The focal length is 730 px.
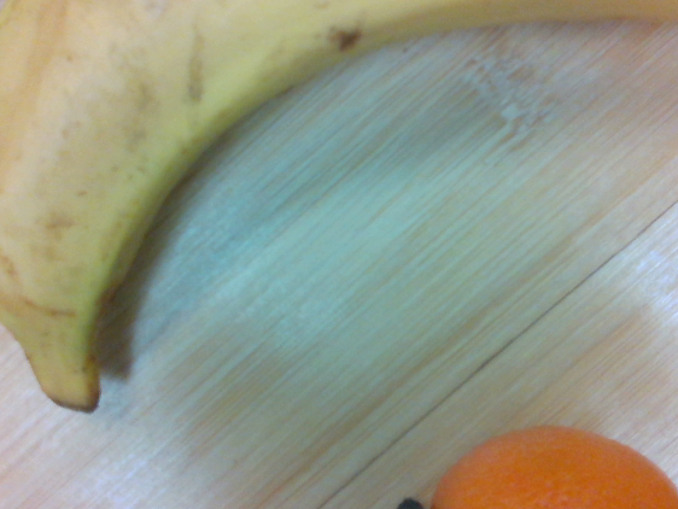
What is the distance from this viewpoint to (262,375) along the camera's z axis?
5.91 inches

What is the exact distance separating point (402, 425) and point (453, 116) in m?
0.065

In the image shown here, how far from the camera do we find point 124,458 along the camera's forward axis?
0.490 ft

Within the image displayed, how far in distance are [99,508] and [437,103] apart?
10.7cm

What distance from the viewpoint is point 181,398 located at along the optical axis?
15.0 cm

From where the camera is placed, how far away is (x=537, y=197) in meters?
0.152

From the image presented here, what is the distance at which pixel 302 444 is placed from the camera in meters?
0.150

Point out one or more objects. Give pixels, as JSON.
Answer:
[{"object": "tangerine", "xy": [567, 487]}]

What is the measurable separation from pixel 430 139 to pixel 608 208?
0.040 m

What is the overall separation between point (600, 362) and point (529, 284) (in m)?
0.022

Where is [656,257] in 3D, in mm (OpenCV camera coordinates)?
(66, 1, 153)

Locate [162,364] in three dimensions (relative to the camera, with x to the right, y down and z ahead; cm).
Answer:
(-3.6, 2.3, 15.0)

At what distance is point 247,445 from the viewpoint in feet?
0.492

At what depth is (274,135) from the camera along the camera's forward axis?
151mm

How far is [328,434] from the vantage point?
0.150 m
